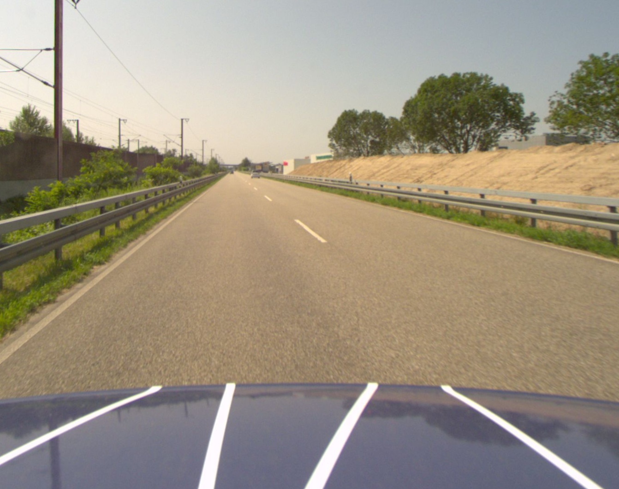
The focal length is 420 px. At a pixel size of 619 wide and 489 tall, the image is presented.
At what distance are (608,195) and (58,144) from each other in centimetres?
2345

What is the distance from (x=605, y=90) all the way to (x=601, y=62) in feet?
7.27

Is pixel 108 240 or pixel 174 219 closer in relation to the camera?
pixel 108 240

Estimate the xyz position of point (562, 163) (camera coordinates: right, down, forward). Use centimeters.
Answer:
(859, -296, 1642)

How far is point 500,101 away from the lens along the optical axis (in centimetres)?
4458

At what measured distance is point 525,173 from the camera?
17.4 metres

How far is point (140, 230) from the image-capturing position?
35.1 feet

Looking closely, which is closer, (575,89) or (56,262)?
(56,262)

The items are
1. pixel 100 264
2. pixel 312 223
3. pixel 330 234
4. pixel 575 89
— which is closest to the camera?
pixel 100 264

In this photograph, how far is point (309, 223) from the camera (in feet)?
42.2

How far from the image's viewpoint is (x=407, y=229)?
38.8ft

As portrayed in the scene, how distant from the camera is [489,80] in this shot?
42083mm

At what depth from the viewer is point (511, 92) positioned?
41.8m

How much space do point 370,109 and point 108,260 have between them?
64.8m

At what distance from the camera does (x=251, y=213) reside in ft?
50.9

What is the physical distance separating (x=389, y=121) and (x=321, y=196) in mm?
39985

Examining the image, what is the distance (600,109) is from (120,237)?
3241 centimetres

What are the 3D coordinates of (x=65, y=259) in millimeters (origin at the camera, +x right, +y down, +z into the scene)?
(-4805, 358, 7630)

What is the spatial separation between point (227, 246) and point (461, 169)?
53.9 ft

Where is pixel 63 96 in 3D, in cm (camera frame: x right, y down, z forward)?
(-1403, -820, 2075)

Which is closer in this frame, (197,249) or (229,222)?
(197,249)

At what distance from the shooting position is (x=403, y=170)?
28.6 metres

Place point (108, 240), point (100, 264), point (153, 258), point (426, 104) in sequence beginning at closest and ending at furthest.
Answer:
point (100, 264) < point (153, 258) < point (108, 240) < point (426, 104)
